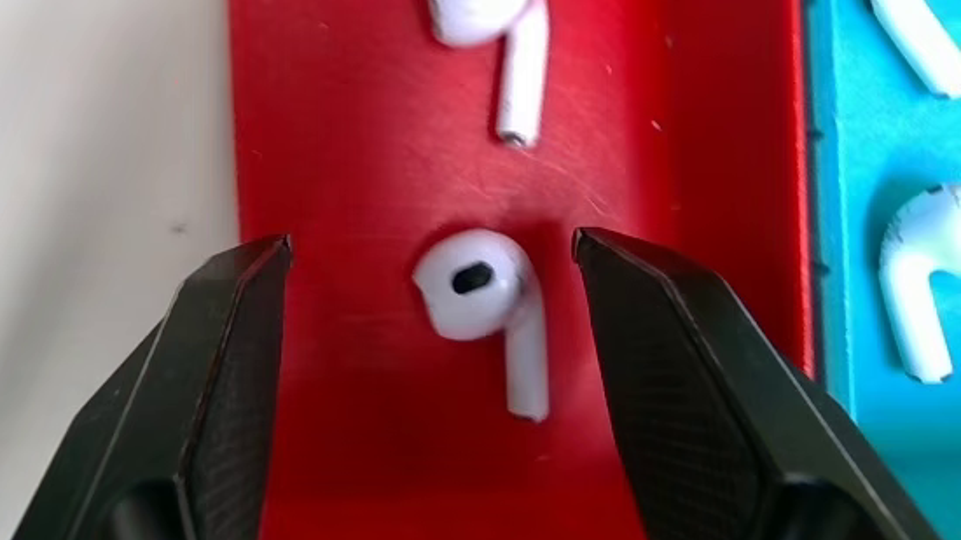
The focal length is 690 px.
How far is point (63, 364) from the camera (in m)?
0.113
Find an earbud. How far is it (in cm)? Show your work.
Pixel: (477, 282)
Opposite edges: (457, 234), (533, 420)
Apparent span = sqrt((533 - 457)^2 + (420 - 234)^2) = 201 px
Actual span: about 3.1 cm
Distance = focal length * actual span / apparent span = 690 * 3.1 / 201 = 10.6 cm
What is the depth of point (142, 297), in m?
0.113
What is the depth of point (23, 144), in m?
0.112
